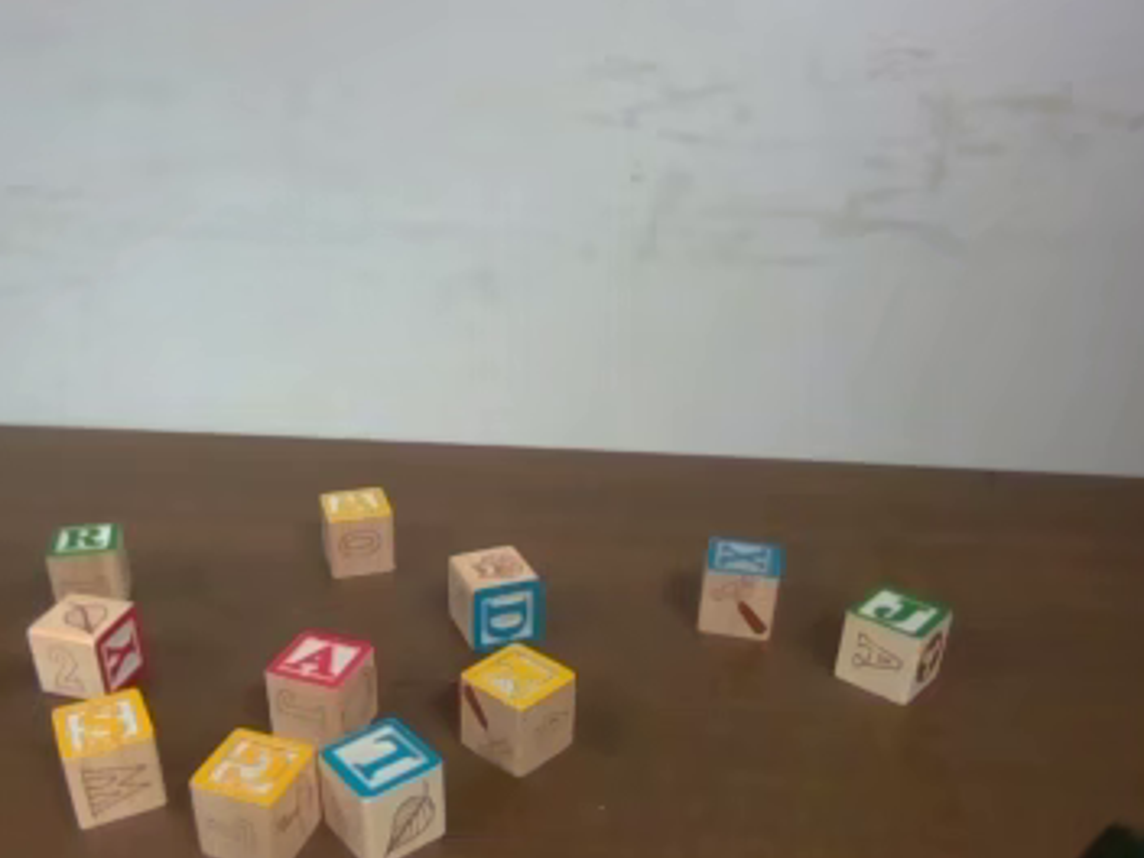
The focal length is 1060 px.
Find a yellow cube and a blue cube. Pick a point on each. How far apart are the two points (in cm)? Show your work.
Yellow cube: pixel (251, 784), depth ≈ 33.1 cm
Blue cube: pixel (381, 784), depth ≈ 33.0 cm
Offset across the image ≈ 4.1 cm
Depth offset = 33.1 - 33.0 = 0.1 cm
Distance = √(offset across the image² + depth offset²) = √(4.1² + 0.1²) = 4.1 cm
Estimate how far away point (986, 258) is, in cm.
55.2
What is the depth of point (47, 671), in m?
0.422
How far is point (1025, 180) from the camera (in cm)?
53.2
